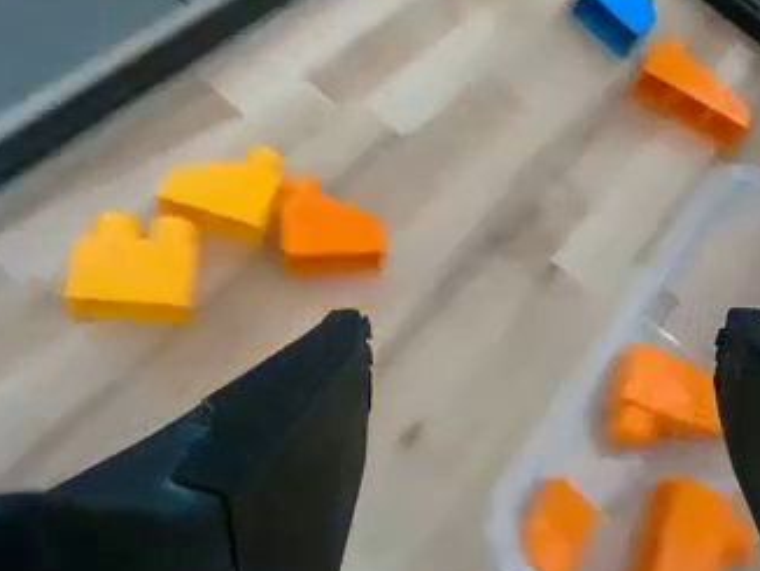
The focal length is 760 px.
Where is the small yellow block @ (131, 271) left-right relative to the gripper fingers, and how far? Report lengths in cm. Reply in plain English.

To line the gripper up with the small yellow block @ (131, 271), it needs to move 20.1 cm left.

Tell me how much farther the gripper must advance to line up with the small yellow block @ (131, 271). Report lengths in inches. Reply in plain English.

Along where the gripper points, the separation between its tips and the small yellow block @ (131, 271) is 11.0 in.

